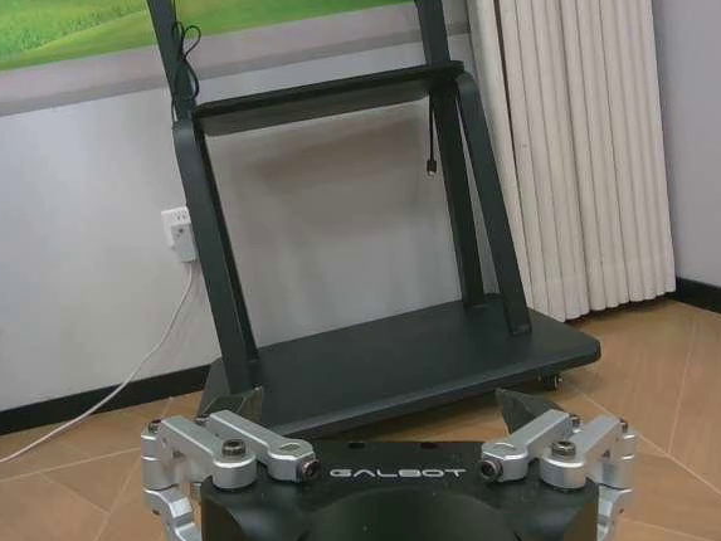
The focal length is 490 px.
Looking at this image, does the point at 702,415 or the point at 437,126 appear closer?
the point at 702,415

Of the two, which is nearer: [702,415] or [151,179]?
[702,415]

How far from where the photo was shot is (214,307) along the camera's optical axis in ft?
2.813

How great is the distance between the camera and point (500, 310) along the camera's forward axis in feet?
3.605

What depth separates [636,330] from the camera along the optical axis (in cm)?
106.5

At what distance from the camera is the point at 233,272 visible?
102.1cm

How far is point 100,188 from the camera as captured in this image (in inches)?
42.78

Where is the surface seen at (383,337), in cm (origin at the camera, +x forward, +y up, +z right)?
(106.6, -14.6, 4.8)

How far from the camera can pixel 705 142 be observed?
1.025 meters

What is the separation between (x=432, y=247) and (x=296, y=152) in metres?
0.396

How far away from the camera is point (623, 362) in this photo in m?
0.931

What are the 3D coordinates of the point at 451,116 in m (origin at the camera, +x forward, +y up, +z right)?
(1.053, 0.325, 0.191)

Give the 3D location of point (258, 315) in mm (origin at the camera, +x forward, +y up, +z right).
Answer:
(1185, -108, -245)

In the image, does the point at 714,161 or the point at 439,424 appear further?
the point at 714,161

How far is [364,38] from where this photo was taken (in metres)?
1.117

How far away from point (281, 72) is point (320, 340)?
605mm

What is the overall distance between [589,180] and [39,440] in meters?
1.335

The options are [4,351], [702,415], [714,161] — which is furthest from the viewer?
[4,351]

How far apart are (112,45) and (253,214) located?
1.488ft

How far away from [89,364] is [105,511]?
47.4 centimetres

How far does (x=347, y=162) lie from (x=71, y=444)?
86.2 centimetres

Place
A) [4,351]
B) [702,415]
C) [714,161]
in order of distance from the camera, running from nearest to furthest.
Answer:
[702,415] → [714,161] → [4,351]

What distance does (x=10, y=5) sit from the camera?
1.005 meters
